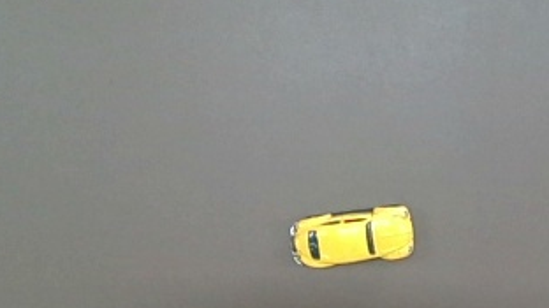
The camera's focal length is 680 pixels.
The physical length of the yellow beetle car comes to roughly 0.109 m.
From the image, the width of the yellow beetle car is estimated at 0.043 m.
